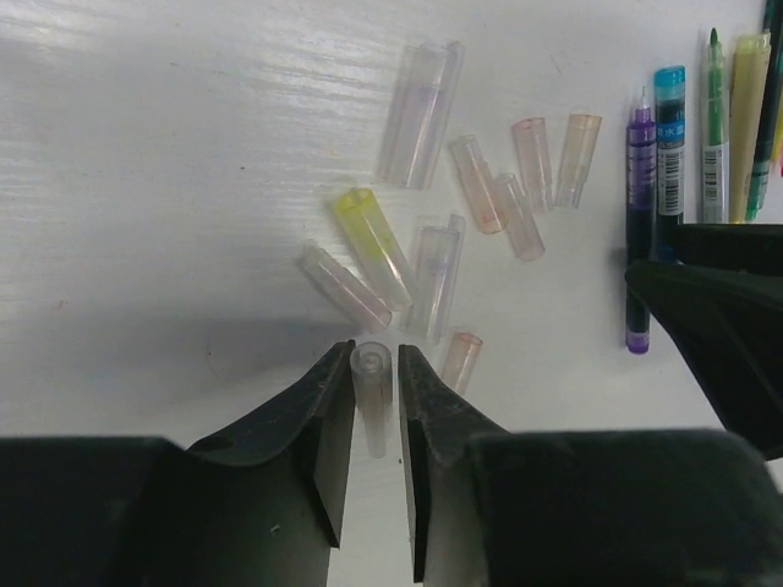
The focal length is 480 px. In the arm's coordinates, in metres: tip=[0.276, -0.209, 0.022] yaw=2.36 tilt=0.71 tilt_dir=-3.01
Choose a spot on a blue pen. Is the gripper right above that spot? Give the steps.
Blue pen: pixel (669, 80)
Going straight down, the gripper lands at: (360, 338)
Error right in the picture ≈ 0.125 m
Error up in the picture ≈ 0.082 m
Picture right, in the arm's axes = (cos(yaw), sin(yaw)) = (cos(2.36), sin(2.36)) = (-0.710, 0.704)
Picture up, in the arm's axes = (-sin(yaw), cos(yaw)) = (-0.704, -0.710)
Move = error right × picture right + error up × picture up = 0.125 × (-0.710, 0.704) + 0.082 × (-0.704, -0.710) = (-0.146, 0.030) m
New position = tip + move = (0.276, -0.209) + (-0.146, 0.030) = (0.130, -0.179) m
Distance to move = √((-0.146)² + 0.030²) = 0.149 m
Lined up (within 0.02 m)? 0.149 ≥ 0.02, so no
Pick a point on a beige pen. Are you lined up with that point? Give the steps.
Beige pen: pixel (751, 58)
Going straight down, the gripper lands at: (360, 338)
Error right in the picture ≈ 0.172 m
Error up in the picture ≈ 0.092 m
Picture right, in the arm's axes = (cos(yaw), sin(yaw)) = (cos(2.36), sin(2.36)) = (-0.710, 0.704)
Picture up, in the arm's axes = (-sin(yaw), cos(yaw)) = (-0.704, -0.710)
Move = error right × picture right + error up × picture up = 0.172 × (-0.710, 0.704) + 0.092 × (-0.704, -0.710) = (-0.187, 0.056) m
New position = tip + move = (0.276, -0.209) + (-0.187, 0.056) = (0.089, -0.153) m
Distance to move = √((-0.187)² + 0.056²) = 0.195 m
Lined up (within 0.02 m)? 0.195 ≥ 0.02, so no
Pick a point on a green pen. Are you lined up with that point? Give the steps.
Green pen: pixel (713, 86)
Going straight down, the gripper lands at: (360, 338)
Error right in the picture ≈ 0.156 m
Error up in the picture ≈ 0.081 m
Picture right, in the arm's axes = (cos(yaw), sin(yaw)) = (cos(2.36), sin(2.36)) = (-0.710, 0.704)
Picture up, in the arm's axes = (-sin(yaw), cos(yaw)) = (-0.704, -0.710)
Move = error right × picture right + error up × picture up = 0.156 × (-0.710, 0.704) + 0.081 × (-0.704, -0.710) = (-0.168, 0.052) m
New position = tip + move = (0.276, -0.209) + (-0.168, 0.052) = (0.108, -0.157) m
Distance to move = √((-0.168)² + 0.052²) = 0.176 m
Lined up (within 0.02 m)? 0.176 ≥ 0.02, so no
